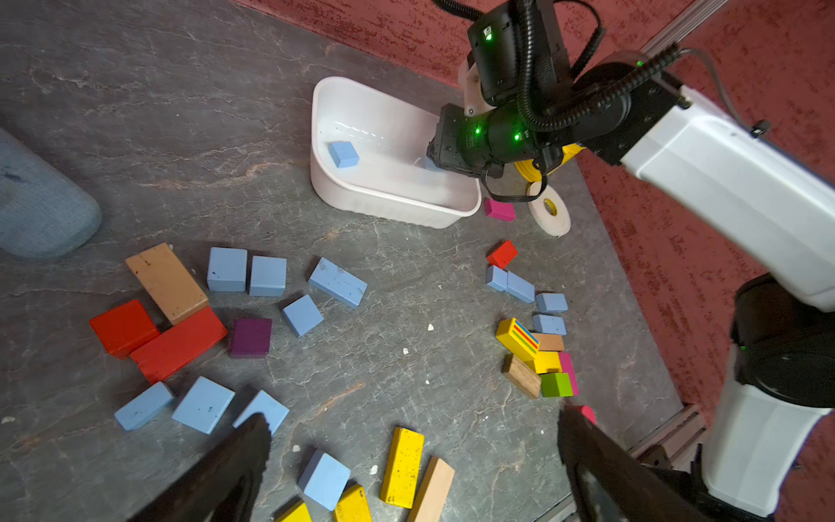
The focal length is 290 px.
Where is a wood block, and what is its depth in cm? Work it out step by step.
Pixel: (161, 272)
Edges: (145, 251), (192, 314)
Size in the image = √((192 - 145)² + (314 - 251)²) = 79 px
Actual size ≈ 6.2 cm
Depth = focal length × actual size / size in the image = 290 × 6.2 / 79 = 22.8 cm
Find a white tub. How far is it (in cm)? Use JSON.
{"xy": [395, 155], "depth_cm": 46.6}
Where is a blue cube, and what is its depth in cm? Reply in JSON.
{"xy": [140, 410], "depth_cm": 20.6}
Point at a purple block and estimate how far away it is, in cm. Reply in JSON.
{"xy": [250, 334], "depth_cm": 25.7}
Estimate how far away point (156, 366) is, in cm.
22.9
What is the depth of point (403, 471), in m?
0.291
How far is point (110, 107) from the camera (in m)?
0.295
